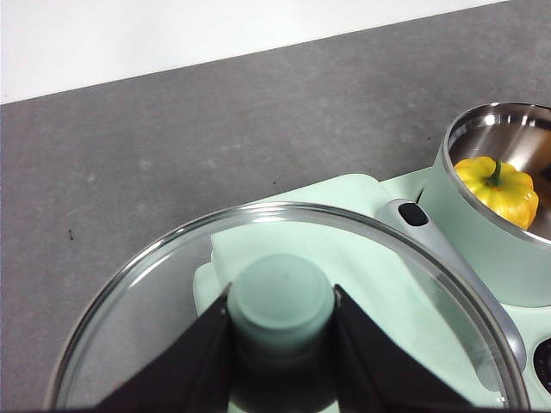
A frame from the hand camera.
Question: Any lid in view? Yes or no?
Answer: Yes.

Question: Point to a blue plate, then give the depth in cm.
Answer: No blue plate in view, so I can't say.

